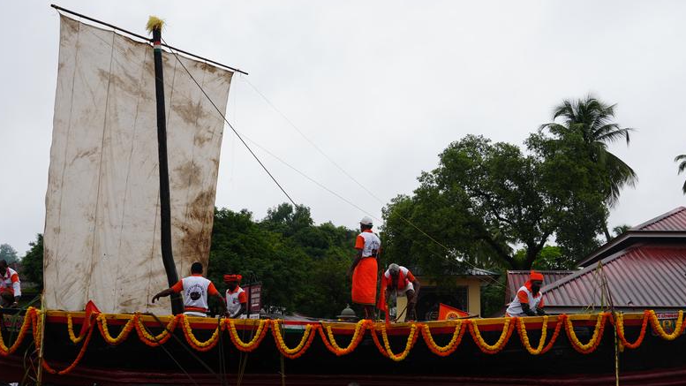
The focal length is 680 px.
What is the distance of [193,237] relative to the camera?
1575cm

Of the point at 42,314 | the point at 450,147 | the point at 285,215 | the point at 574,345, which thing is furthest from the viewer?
the point at 285,215

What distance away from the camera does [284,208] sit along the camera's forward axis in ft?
235

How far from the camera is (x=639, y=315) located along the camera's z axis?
8.81m

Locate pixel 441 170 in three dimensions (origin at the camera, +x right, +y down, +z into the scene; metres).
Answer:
(4.28, -0.95, 29.42)

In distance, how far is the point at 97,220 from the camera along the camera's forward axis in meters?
14.2

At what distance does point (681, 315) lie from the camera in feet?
28.0

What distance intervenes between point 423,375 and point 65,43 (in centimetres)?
1041

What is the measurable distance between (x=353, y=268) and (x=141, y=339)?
10.8 ft

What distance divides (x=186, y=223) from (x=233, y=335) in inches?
253

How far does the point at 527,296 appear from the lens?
9907 millimetres

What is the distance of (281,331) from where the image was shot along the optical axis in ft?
32.7

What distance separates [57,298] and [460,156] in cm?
1933

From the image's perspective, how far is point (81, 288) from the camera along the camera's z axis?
13.6 m

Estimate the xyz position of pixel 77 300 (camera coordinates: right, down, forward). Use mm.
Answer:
(-5106, 2082, 13447)

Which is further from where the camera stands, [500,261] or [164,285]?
[500,261]

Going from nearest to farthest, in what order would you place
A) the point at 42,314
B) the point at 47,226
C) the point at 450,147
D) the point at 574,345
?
the point at 574,345 < the point at 42,314 < the point at 47,226 < the point at 450,147

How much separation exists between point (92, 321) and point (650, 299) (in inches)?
579

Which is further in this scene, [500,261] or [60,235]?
[500,261]

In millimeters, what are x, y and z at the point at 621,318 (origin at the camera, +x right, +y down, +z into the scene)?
(3644, 1638, 8737)

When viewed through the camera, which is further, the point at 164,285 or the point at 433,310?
the point at 433,310

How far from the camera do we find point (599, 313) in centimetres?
888

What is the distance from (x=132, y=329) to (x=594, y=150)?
28.8 meters
